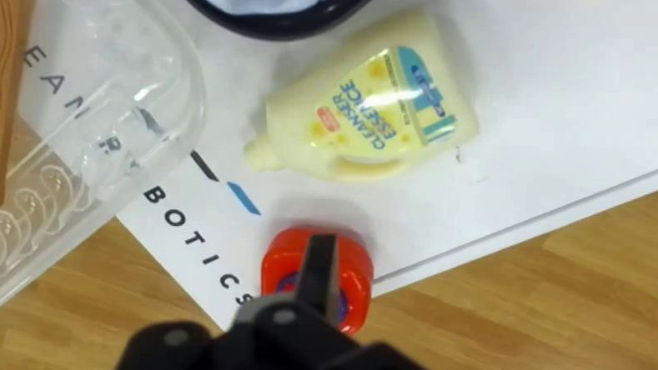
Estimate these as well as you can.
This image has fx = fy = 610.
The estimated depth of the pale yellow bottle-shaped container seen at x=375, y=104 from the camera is 234 mm.
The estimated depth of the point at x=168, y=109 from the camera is 269 mm.
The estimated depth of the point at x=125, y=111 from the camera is 272 mm.
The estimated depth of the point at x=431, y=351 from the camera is 508 mm.
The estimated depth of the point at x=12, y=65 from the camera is 252 mm.
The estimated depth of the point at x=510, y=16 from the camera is 238 mm.
